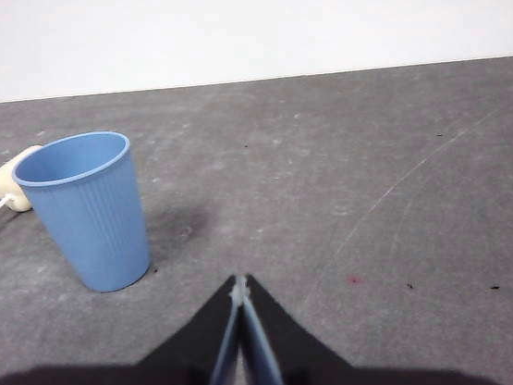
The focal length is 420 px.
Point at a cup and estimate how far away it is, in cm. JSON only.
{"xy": [79, 183], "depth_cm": 24.3}
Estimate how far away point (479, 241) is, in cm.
31.3
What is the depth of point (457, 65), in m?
0.655
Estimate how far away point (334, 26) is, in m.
0.680
